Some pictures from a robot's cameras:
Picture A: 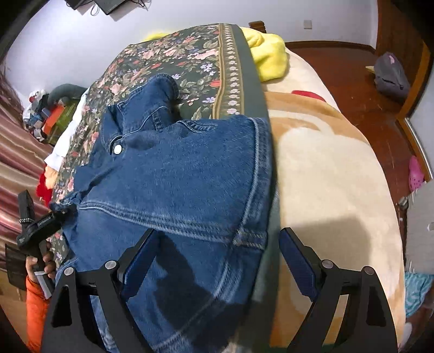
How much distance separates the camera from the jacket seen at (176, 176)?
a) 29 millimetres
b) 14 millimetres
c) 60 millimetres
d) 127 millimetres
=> d
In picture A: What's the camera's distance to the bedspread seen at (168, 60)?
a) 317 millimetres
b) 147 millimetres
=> a
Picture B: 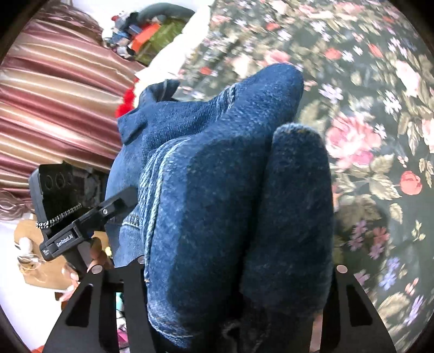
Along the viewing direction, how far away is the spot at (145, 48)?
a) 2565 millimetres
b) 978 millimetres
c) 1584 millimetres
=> b
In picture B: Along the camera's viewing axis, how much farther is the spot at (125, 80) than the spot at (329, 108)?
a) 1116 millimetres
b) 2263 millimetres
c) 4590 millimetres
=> a
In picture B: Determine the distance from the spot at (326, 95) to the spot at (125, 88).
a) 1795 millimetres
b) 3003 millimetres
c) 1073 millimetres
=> a
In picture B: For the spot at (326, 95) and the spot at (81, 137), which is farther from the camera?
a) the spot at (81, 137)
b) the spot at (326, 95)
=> a
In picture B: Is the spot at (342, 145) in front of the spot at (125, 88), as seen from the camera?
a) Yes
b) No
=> a
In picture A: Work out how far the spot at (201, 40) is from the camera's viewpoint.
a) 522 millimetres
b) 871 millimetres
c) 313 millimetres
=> c
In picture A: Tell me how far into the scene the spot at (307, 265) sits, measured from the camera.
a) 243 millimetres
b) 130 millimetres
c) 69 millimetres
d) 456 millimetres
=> c
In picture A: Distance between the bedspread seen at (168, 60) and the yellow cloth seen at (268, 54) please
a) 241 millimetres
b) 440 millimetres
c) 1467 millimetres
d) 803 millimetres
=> a
